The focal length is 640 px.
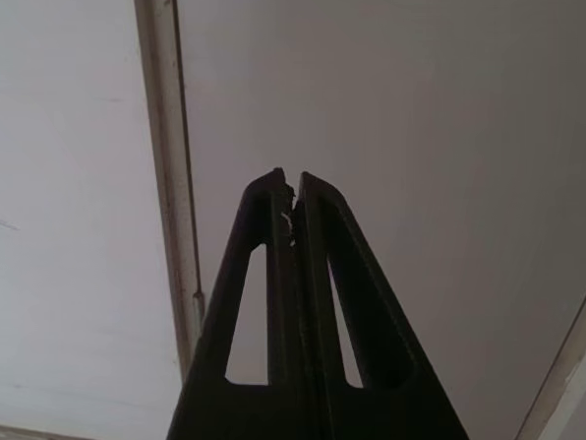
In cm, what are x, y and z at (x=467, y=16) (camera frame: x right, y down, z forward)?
(15.9, -18.9, 61.2)

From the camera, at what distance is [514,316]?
86.4 cm

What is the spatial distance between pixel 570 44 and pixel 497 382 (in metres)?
0.522

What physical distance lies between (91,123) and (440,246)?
1.437ft

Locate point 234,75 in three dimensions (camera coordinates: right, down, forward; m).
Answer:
(-0.064, -0.154, 0.678)

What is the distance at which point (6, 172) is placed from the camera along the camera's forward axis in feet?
2.497

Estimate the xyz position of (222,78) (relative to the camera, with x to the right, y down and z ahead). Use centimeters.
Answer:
(-7.7, -15.2, 68.2)

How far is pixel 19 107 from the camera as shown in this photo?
69.4cm

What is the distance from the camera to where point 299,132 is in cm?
71.5

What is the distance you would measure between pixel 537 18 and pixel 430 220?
0.846 ft

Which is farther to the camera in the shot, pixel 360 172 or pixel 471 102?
pixel 360 172

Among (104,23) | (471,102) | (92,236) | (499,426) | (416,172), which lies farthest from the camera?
(499,426)

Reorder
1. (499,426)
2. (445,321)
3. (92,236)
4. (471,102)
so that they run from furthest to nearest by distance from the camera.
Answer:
(499,426), (445,321), (92,236), (471,102)

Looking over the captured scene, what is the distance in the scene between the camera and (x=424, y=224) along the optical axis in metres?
0.782

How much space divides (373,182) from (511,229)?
17.2 cm

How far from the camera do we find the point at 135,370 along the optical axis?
100.6 cm

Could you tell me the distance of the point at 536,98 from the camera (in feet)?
2.164

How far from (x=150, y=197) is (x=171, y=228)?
7.1cm

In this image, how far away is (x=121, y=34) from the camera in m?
0.625

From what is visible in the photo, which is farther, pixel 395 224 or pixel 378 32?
pixel 395 224

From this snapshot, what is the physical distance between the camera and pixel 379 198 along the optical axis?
0.763 meters

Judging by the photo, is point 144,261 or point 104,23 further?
point 144,261

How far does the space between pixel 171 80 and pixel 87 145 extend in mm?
127
